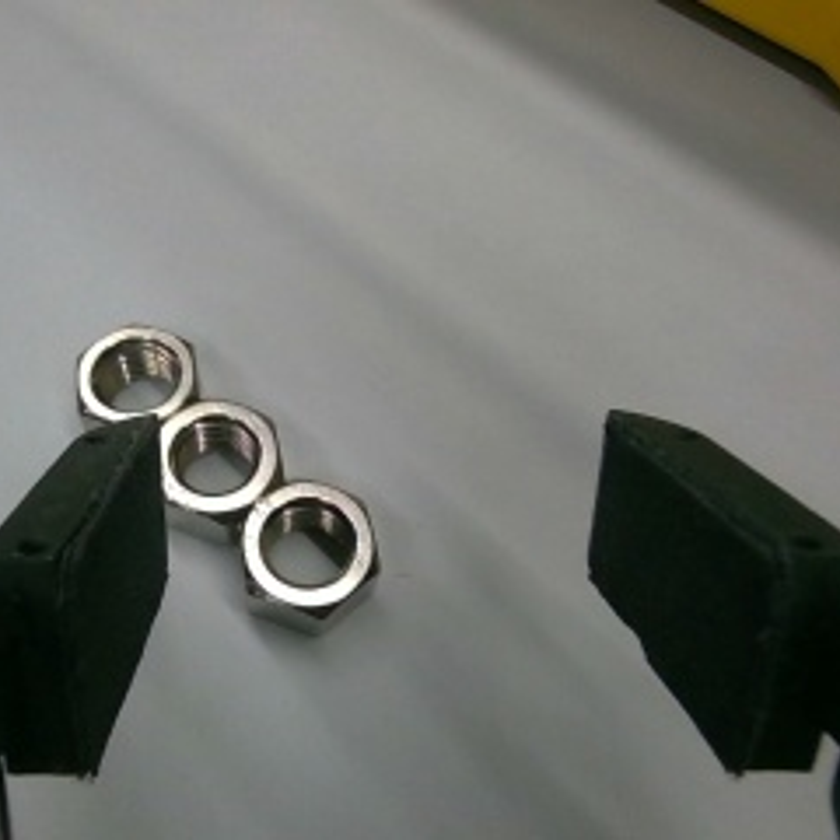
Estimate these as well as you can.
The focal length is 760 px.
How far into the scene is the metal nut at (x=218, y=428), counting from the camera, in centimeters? approx. 13.2 centimeters
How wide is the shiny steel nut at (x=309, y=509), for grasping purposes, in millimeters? approx. 21 millimeters
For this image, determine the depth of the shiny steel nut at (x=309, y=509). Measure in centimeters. approx. 12.5 centimeters
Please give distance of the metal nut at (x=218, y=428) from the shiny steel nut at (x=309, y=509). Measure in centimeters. approx. 2.2 centimeters
